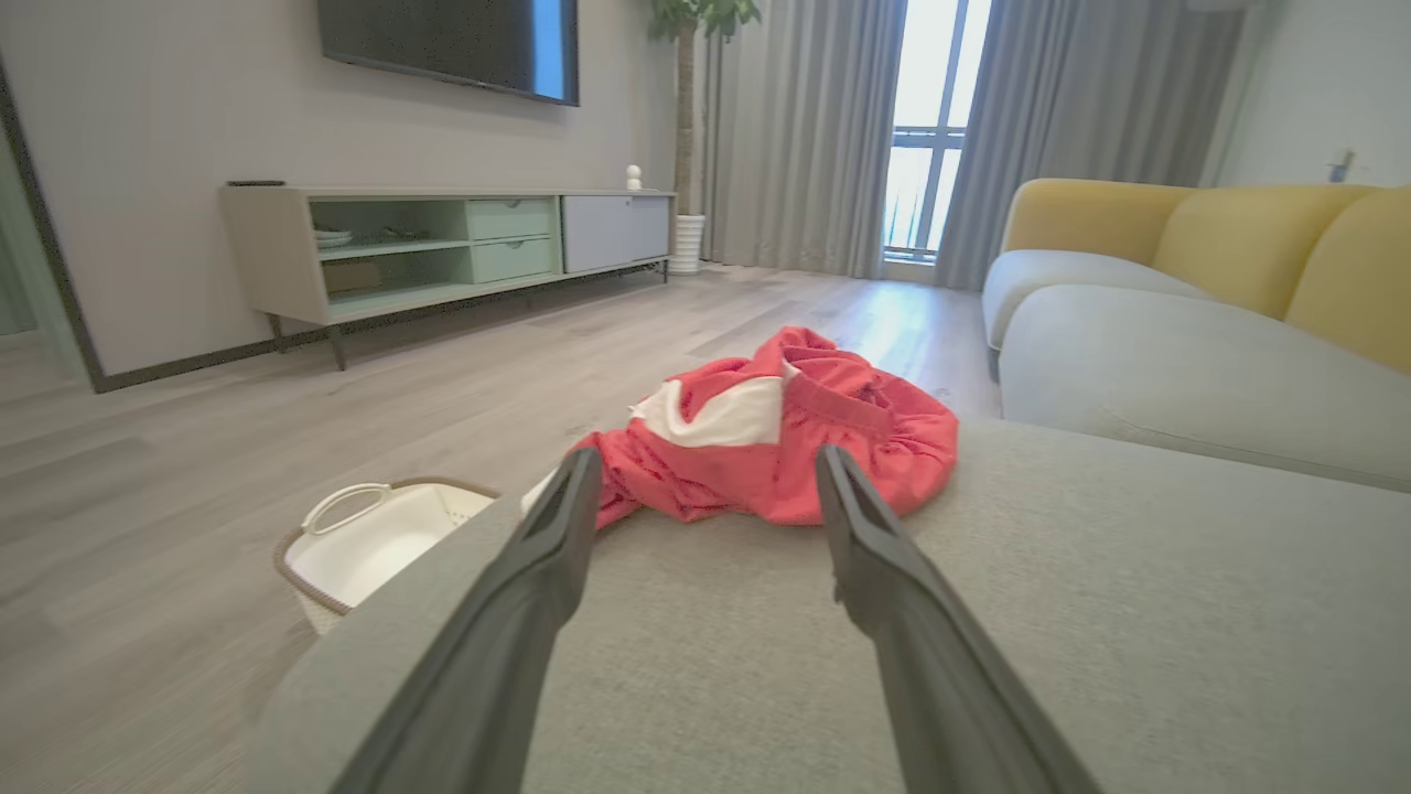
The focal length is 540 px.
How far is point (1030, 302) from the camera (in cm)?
140.1
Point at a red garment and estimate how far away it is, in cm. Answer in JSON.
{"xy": [712, 450], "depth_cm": 28.3}
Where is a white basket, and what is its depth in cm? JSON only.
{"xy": [340, 558], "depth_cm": 69.4}
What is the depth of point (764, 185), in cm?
384.9
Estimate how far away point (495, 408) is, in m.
1.418
